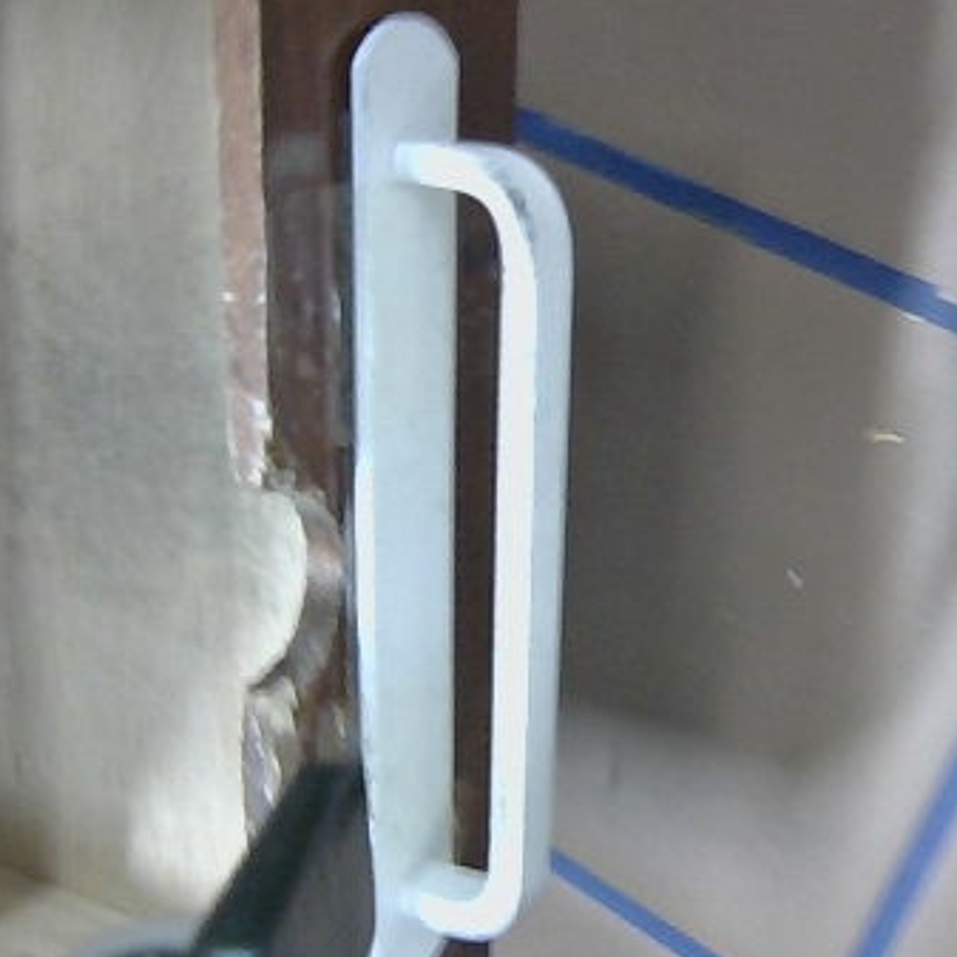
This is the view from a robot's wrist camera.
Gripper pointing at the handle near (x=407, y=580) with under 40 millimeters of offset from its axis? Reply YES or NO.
NO.
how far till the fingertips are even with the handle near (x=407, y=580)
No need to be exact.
71 millimeters.
